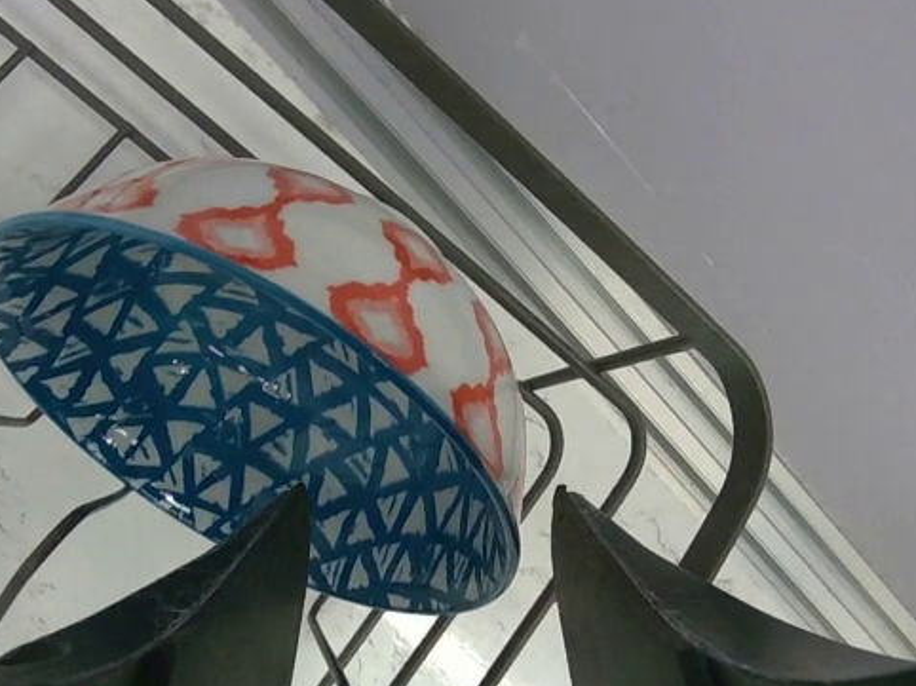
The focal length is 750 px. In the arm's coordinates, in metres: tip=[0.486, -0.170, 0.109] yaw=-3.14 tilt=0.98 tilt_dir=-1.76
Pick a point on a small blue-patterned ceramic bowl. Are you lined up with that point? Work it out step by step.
Small blue-patterned ceramic bowl: at (244, 396)
Spot straight below the gripper: (392, 503)
Error right in the image: about -0.035 m
Error up in the image: about 0.027 m
Image right, in the arm's axes = (cos(yaw), sin(yaw)) = (cos(-3.14), sin(-3.14)) = (-1.000, -0.002)
Image up, in the arm's axes = (-sin(yaw), cos(yaw)) = (0.002, -1.000)
Move = error right * image right + error up * image up = -0.035 * (-1.000, -0.002) + 0.027 * (0.002, -1.000) = (0.035, -0.027) m
Target = tip + move = (0.486, -0.170) + (0.035, -0.027) = (0.521, -0.197) m
Distance to move = sqrt(0.035^2 + (-0.027)^2) = 0.044 m
Lined up (within 0.02 m)? 0.044 >= 0.02, so no
